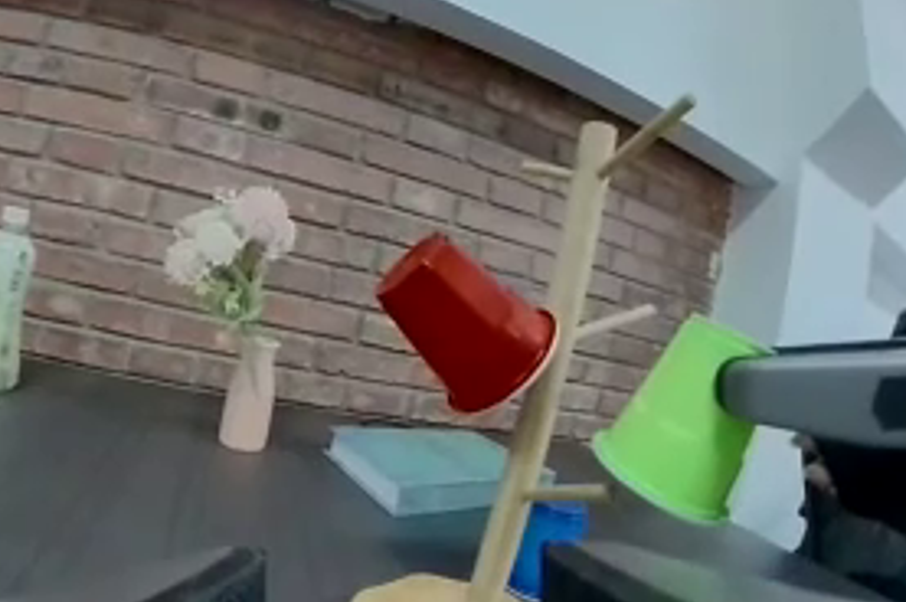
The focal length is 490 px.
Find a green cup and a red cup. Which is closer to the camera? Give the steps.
Green cup: pixel (672, 446), depth: about 18.6 cm
Red cup: pixel (482, 341), depth: about 23.2 cm
Compare the depths: 18.6 < 23.2
Closer to the camera: green cup
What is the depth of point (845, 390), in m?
0.136
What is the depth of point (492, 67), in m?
0.863
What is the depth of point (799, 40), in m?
0.913
